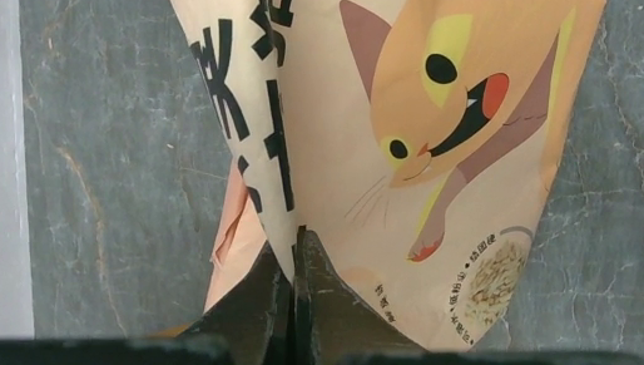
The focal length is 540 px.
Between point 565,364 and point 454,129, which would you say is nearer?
point 565,364

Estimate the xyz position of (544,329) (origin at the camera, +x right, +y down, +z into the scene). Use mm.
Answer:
(106, 70, 263)

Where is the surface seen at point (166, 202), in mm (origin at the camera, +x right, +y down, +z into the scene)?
(-116, 15, 398)

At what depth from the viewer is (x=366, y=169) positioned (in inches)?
5.99

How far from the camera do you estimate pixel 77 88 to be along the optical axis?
43.4cm

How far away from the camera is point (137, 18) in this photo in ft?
1.24

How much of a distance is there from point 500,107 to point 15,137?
47.6 centimetres

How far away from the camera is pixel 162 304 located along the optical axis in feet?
1.39

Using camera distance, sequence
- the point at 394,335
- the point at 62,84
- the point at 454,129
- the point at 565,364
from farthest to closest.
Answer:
the point at 62,84 → the point at 454,129 → the point at 394,335 → the point at 565,364

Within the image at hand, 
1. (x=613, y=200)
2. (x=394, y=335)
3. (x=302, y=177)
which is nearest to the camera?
(x=394, y=335)

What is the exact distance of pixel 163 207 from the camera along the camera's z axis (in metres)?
0.40

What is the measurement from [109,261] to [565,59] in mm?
391

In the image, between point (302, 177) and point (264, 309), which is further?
point (302, 177)

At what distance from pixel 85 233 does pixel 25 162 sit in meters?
0.10

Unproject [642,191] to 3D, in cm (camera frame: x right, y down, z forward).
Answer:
(13.3, 0.4, 22.9)

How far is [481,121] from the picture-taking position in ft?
0.58

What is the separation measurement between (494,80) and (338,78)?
0.206 ft

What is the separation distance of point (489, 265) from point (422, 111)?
8.7cm

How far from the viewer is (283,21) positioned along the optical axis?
11.9cm

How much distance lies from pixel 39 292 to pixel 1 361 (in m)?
0.57

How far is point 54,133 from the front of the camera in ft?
1.52

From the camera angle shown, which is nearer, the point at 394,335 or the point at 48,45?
the point at 394,335

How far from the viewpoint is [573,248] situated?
249 millimetres
